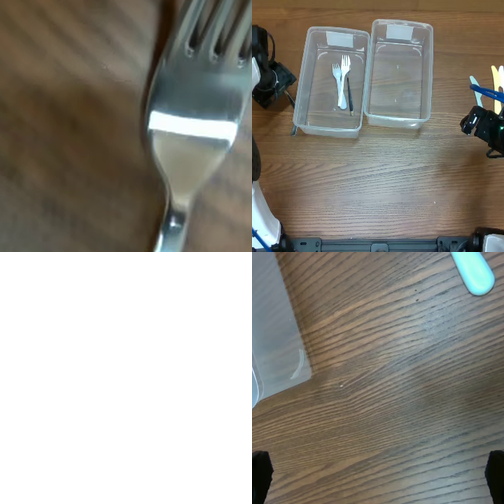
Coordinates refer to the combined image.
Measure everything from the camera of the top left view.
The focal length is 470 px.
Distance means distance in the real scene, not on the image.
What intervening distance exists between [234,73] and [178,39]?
0.018 m

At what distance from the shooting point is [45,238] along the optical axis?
0.422 feet

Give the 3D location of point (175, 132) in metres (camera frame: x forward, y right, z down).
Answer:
(0.126, 0.013, 0.002)

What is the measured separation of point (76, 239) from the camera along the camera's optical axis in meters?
0.130

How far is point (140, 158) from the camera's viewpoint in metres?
0.127

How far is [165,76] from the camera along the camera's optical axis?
122mm

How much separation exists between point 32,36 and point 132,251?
0.215 ft

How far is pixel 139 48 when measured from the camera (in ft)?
0.393

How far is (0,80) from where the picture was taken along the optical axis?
11.7 centimetres

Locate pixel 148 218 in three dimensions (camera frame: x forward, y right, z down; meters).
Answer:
(0.131, 0.006, 0.026)

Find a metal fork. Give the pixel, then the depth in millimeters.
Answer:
(192,132), 127 millimeters

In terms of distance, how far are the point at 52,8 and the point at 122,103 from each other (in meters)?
0.029

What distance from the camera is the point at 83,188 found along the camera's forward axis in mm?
127

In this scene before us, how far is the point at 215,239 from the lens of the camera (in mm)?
136

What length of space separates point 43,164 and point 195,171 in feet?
0.137
